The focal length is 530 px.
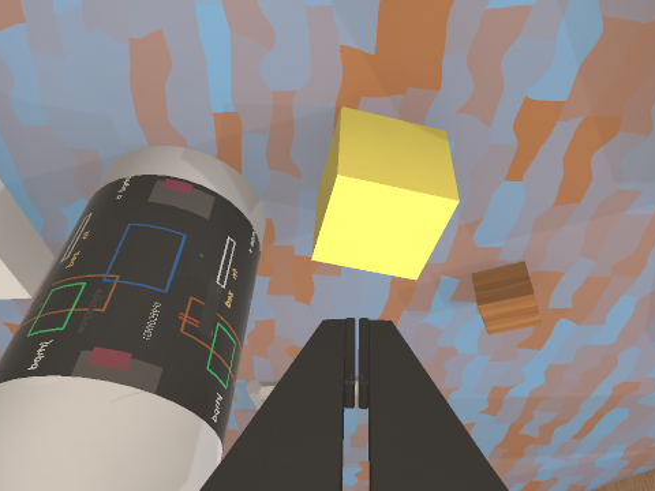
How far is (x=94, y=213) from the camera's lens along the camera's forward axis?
15.2 centimetres

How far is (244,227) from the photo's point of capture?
16.7 centimetres

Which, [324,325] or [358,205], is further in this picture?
[358,205]

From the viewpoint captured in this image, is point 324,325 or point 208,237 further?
point 208,237

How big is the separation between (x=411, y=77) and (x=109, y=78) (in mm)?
87

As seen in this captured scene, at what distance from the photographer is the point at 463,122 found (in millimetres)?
158

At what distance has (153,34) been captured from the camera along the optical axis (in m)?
0.144

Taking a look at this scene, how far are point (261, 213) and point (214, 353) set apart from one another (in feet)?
0.205

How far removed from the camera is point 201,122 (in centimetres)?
16.3

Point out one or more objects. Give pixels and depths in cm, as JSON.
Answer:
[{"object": "bottle", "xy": [126, 340], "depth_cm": 12.0}, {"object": "block", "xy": [384, 194], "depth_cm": 13.7}]

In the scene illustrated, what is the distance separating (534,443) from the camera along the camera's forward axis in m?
0.309

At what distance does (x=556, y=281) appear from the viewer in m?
0.207

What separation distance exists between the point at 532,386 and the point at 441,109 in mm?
169

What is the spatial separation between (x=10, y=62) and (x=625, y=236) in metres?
0.206

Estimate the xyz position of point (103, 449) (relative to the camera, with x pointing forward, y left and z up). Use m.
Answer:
(0.104, 0.044, -0.040)

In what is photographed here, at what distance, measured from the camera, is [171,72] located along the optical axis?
0.498ft

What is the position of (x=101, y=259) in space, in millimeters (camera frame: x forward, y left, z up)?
(135, 57, -4)

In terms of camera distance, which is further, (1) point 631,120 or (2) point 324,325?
(1) point 631,120
